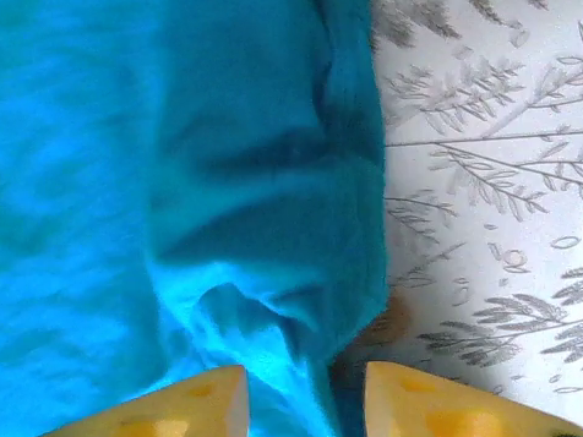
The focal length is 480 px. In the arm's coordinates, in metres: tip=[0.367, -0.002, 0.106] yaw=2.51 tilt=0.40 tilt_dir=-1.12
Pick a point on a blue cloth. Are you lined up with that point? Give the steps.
Blue cloth: pixel (99, 147)
Going straight down, the gripper lands at: (388, 245)
Error right in the picture ≈ -0.133 m
Error up in the picture ≈ 0.031 m
Picture right, in the arm's axes = (cos(yaw), sin(yaw)) = (cos(2.51), sin(2.51)) = (-0.807, 0.590)
Picture up, in the arm's axes = (-sin(yaw), cos(yaw)) = (-0.590, -0.807)
Move = error right × picture right + error up × picture up = -0.133 × (-0.807, 0.590) + 0.031 × (-0.590, -0.807) = (0.089, -0.103) m
New position = tip + move = (0.367, -0.002) + (0.089, -0.103) = (0.456, -0.105) m
Distance to move = √(0.089² + (-0.103)²) = 0.136 m
Lined up (within 0.02 m)? 0.136 ≥ 0.02, so no
